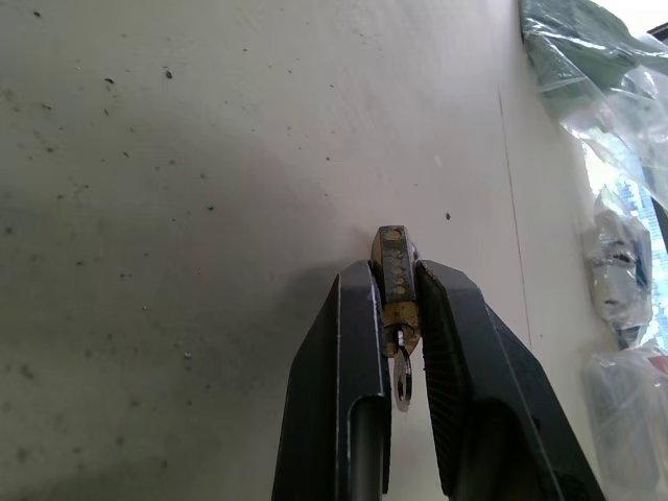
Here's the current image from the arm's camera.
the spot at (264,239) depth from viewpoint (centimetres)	10
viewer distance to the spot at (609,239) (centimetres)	38
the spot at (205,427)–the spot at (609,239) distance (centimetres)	42
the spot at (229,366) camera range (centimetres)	8
